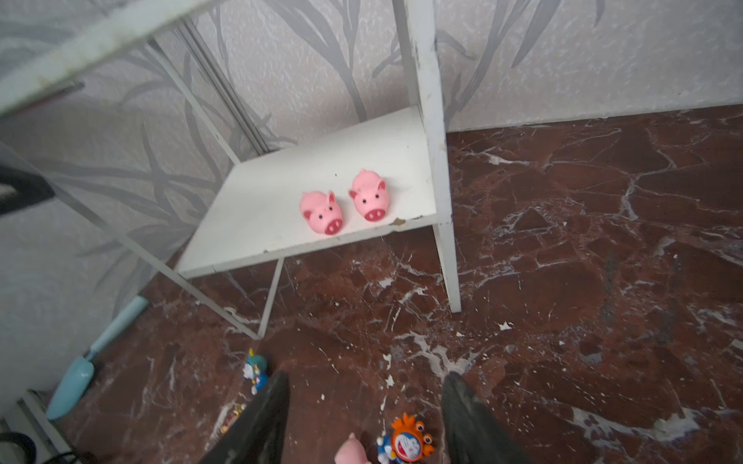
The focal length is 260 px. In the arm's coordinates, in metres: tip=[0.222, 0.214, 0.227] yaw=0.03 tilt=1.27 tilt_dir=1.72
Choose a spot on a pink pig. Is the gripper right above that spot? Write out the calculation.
Pink pig: pixel (370, 195)
Where the gripper would land: (441, 461)
Offset right in the image ~ -0.003 m
Offset up in the image ~ 0.141 m
Image right, in the arm's axes = (cos(yaw), sin(yaw)) = (cos(0.03), sin(0.03)) = (1.000, 0.030)
Image up, in the arm's axes = (-sin(yaw), cos(yaw)) = (-0.030, 1.000)
Move = offset right * image right + offset up * image up = -0.003 * (1.000, 0.030) + 0.141 * (-0.030, 1.000) = (-0.007, 0.141) m
Target = tip + move = (0.222, 0.214) + (-0.007, 0.141) = (0.215, 0.355) m
Distance to move = sqrt((-0.007)**2 + 0.141**2) = 0.141 m
Lined up (within 0.02 m)? 0.141 >= 0.02, so no
